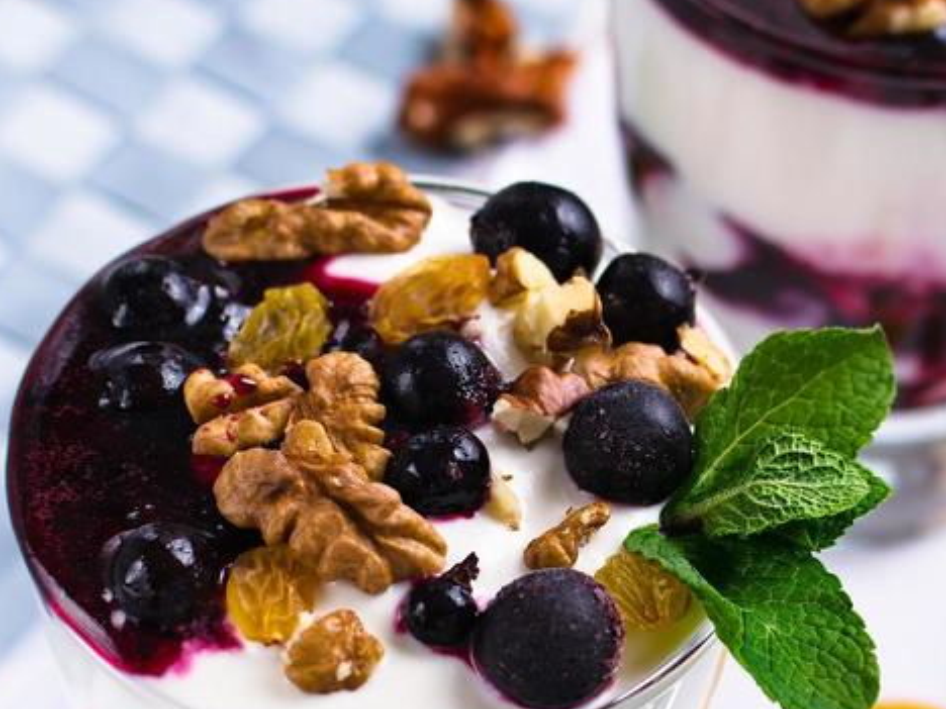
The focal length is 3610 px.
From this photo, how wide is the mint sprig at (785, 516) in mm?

25 mm

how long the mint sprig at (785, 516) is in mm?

39 mm

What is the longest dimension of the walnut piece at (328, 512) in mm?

24 mm

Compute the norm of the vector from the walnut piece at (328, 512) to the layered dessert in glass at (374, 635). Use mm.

13 mm

